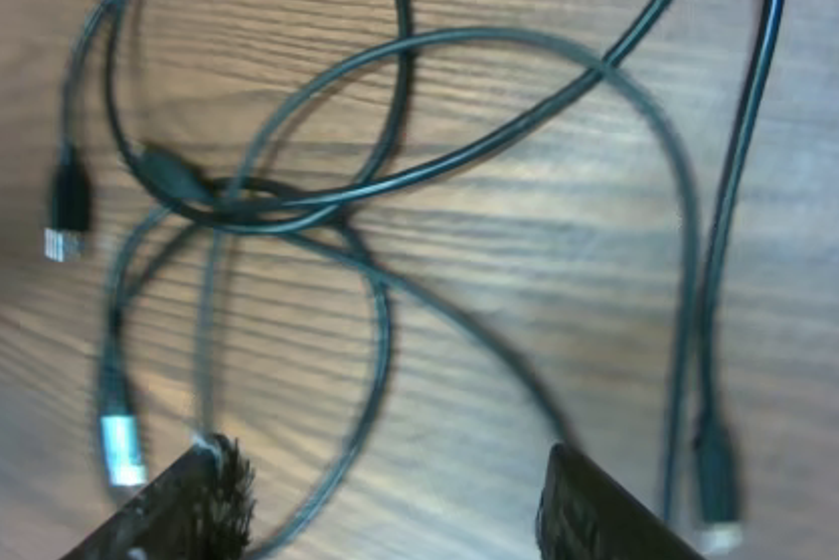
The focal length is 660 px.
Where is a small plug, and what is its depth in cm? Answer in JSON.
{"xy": [73, 190], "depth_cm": 27.8}
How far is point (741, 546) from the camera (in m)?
0.183
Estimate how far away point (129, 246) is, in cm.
27.2
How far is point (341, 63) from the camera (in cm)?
23.2
